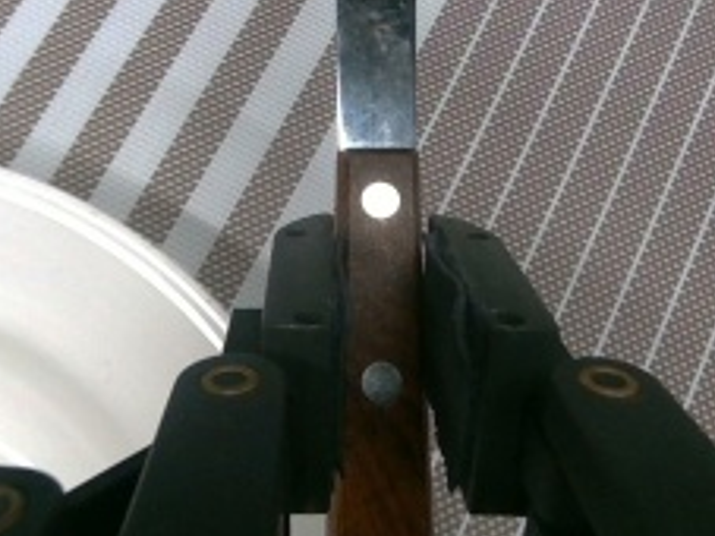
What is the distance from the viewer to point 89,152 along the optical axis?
172mm

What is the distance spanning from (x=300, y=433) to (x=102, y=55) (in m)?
0.138

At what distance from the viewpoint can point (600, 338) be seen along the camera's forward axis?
0.579ft

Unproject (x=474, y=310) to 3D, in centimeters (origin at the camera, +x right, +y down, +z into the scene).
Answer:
(1.3, 0.5, 8.1)

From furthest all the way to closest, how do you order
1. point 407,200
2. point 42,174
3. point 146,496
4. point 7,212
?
point 42,174 > point 7,212 > point 407,200 > point 146,496

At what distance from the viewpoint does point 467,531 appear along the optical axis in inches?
6.49

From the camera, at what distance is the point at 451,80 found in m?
0.185

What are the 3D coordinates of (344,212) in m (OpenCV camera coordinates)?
(-0.002, -0.008, 0.095)

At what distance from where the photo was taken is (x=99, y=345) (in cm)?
13.6

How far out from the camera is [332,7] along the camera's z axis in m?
0.186

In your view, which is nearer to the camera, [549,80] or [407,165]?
[407,165]

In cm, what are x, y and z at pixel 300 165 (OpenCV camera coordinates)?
(-1.5, -2.7, 17.6)

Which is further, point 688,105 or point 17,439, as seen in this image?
point 688,105

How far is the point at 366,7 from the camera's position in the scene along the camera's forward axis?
9.7 centimetres

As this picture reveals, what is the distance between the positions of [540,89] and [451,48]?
0.086ft

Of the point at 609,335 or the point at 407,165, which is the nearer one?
the point at 407,165

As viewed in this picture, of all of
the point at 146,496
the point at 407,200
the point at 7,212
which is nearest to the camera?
the point at 146,496

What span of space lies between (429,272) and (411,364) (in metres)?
0.013

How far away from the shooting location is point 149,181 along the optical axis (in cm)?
17.2

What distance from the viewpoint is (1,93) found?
0.568ft

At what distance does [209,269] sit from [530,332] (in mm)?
109

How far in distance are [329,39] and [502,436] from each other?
0.135m

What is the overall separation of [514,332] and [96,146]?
0.134 m
